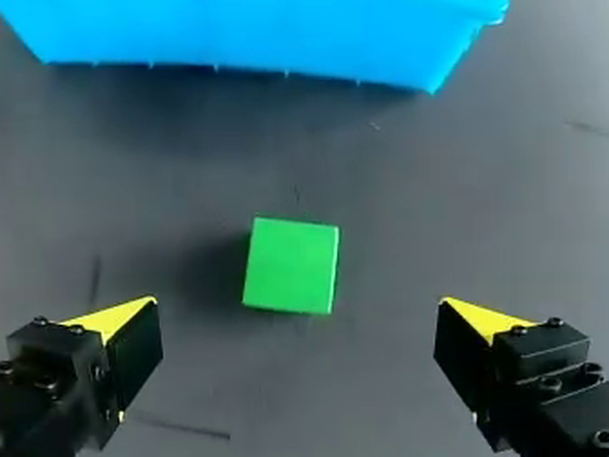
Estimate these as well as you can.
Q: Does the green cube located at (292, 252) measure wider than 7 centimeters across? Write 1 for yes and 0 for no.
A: 0
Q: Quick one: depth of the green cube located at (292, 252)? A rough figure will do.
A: 0.13 meters.
